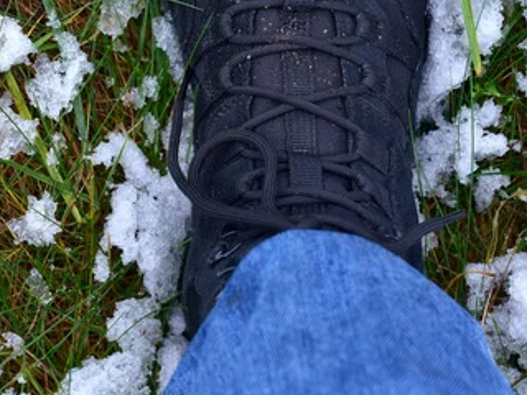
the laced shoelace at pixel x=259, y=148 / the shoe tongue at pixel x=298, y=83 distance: 4.0 cm.
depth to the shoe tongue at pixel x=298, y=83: 58.1 cm.
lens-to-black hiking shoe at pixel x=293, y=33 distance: 58.7 cm.
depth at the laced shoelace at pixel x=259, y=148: 55.9 cm.
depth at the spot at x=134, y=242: 59.9 cm.
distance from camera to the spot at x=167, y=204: 60.3 cm.
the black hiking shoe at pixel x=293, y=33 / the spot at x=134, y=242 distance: 11.6 cm.
